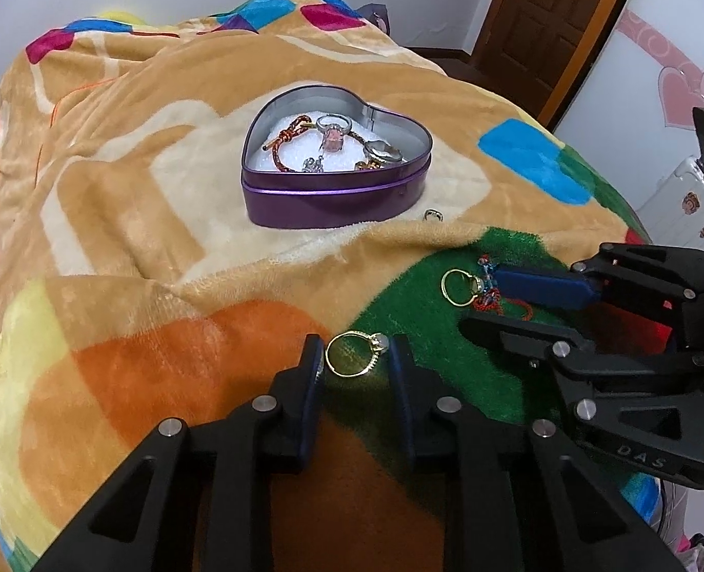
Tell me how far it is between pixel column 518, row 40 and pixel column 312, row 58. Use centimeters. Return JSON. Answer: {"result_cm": 191.5}
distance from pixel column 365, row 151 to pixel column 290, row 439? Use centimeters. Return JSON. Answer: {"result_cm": 14.4}
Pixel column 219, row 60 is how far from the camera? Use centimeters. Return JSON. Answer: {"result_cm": 19.2}
